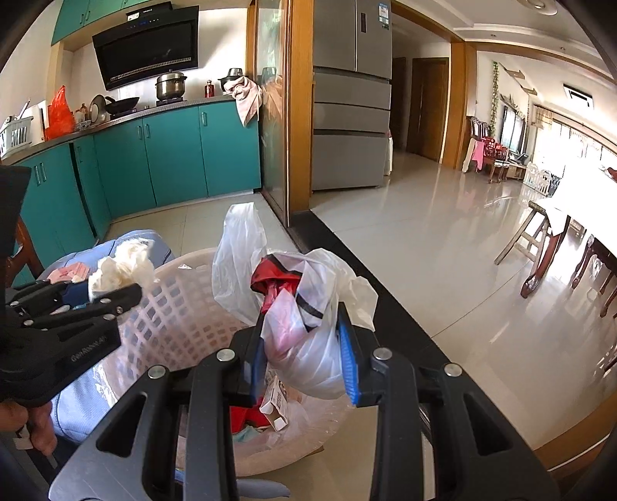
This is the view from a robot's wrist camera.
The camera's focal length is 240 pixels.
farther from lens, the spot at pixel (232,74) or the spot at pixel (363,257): the spot at pixel (232,74)
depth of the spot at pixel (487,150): 2.69 m
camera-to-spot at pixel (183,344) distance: 0.29 m
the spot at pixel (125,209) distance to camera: 1.42 m
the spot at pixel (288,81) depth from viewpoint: 0.92 m
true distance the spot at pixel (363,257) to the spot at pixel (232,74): 1.76 m
